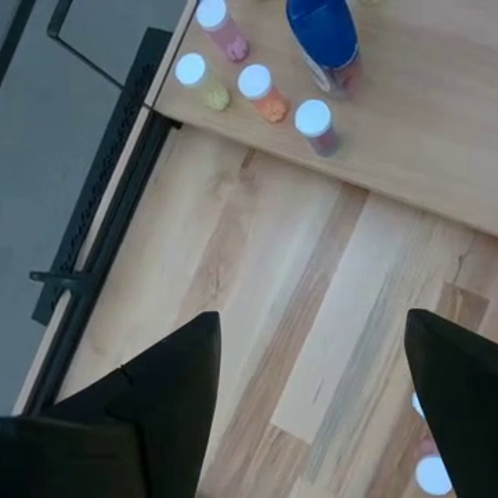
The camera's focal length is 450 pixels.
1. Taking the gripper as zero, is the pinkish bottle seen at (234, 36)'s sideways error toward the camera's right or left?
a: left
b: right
a
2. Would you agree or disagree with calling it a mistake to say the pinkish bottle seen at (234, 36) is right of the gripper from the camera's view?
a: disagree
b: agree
b
